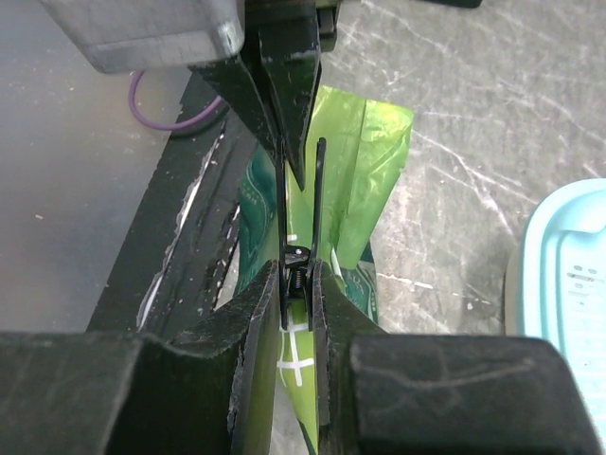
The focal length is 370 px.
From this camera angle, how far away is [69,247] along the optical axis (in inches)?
15.71

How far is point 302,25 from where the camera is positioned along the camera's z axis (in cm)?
13.4

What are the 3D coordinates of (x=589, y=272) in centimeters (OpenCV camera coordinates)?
(22.2, 3.7, 29.3)

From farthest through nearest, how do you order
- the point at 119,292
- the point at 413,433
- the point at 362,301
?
1. the point at 119,292
2. the point at 362,301
3. the point at 413,433

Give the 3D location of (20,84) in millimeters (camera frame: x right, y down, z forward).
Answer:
(-366, -178, 466)

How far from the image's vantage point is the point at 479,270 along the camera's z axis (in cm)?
39.8

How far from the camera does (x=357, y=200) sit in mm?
256

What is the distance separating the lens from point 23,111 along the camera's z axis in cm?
45.3

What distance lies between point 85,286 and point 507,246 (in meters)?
0.45

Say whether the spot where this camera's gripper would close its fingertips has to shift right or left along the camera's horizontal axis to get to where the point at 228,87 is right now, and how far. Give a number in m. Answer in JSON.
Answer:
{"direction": "left", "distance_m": 0.030}

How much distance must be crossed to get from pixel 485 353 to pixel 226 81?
0.15 metres

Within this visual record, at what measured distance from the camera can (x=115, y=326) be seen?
373 mm

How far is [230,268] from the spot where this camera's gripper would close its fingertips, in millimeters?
262

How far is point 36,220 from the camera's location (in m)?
0.41

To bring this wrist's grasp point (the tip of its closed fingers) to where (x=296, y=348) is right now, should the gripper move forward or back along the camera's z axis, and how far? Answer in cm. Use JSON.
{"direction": "forward", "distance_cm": 3.4}

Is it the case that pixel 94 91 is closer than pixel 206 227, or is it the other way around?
pixel 206 227

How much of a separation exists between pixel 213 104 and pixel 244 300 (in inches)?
15.47

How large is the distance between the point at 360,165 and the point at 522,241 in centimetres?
17.3

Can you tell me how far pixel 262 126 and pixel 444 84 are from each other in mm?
367

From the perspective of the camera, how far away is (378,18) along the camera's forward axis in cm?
50.9

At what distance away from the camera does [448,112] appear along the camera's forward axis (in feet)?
1.51

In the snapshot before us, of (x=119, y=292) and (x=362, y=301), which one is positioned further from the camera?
(x=119, y=292)

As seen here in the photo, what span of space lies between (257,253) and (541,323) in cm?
22.9

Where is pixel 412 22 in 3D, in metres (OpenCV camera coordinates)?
(0.140, -0.279, 0.507)

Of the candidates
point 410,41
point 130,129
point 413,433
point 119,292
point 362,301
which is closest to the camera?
point 413,433

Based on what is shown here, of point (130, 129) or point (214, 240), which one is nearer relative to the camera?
point (214, 240)

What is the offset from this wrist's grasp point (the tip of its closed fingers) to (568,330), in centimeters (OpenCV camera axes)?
(20.1, 6.1, 12.9)
